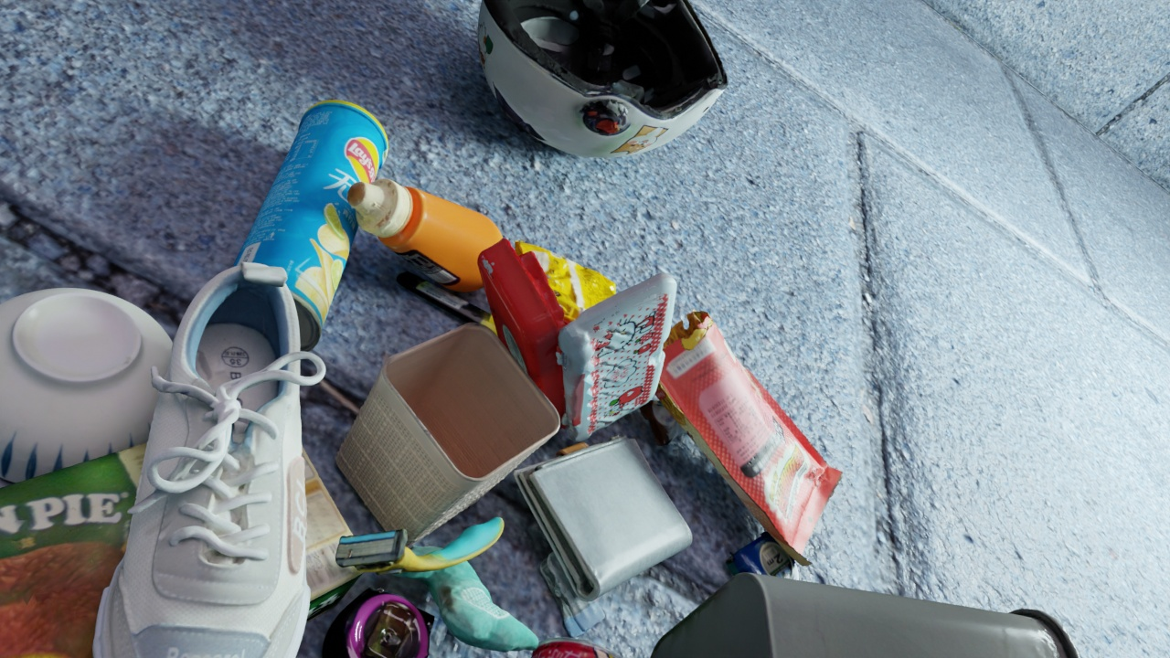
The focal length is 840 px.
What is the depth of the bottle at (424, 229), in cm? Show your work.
Endpoints: (350, 188), (490, 246)
Actual size ~ 11.6 cm
Size in pixels = sqrt((490 - 350)**2 + (246 - 188)**2) = 152 px
Distance = focal length * actual size / size in pixels = 840 * 11.6 / 152 = 64.1 cm
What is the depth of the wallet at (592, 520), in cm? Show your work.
Endpoints: (574, 451), (639, 574)
Actual size ~ 10.2 cm
Size in pixels = sqrt((639 - 574)**2 + (574 - 451)**2) = 139 px
Distance = focal length * actual size / size in pixels = 840 * 10.2 / 139 = 61.6 cm
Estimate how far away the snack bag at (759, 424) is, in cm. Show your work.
Endpoints: (667, 340), (817, 521)
Actual size ~ 19.8 cm
Size in pixels = sqrt((817 - 667)**2 + (521 - 340)**2) = 235 px
Distance = focal length * actual size / size in pixels = 840 * 19.8 / 235 = 70.8 cm
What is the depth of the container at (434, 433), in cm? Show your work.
Endpoints: (356, 493), (516, 363)
Actual size ~ 13.1 cm
Size in pixels = sqrt((516 - 356)**2 + (493 - 363)**2) = 206 px
Distance = focal length * actual size / size in pixels = 840 * 13.1 / 206 = 53.4 cm
